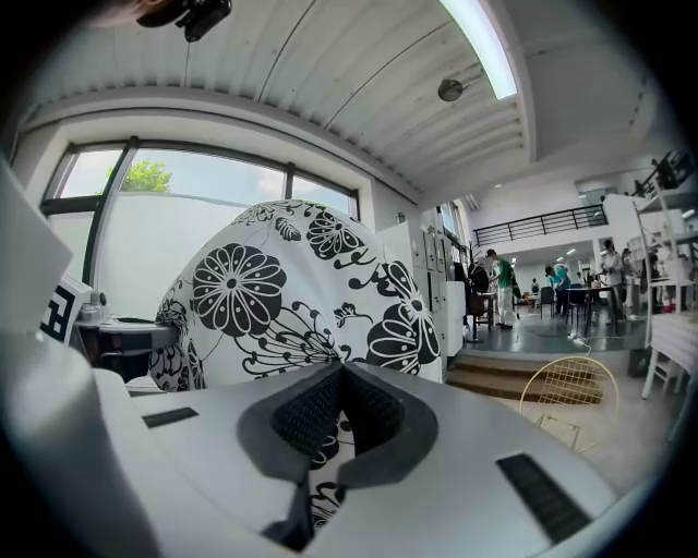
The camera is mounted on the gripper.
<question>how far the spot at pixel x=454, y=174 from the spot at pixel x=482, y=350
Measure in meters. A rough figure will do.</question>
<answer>Approximately 2.7 m.</answer>
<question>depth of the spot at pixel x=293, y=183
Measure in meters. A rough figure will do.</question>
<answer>That's 1.6 m.</answer>
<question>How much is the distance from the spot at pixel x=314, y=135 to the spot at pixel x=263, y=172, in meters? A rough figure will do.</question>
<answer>Estimated: 0.6 m.</answer>
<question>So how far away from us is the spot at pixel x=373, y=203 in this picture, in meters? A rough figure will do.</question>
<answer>I'd estimate 1.9 m.</answer>
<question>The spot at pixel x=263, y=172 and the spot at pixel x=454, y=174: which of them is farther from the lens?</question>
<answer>The farther one is the spot at pixel x=454, y=174.</answer>
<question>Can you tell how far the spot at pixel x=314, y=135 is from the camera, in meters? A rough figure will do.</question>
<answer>The depth is 1.3 m.</answer>
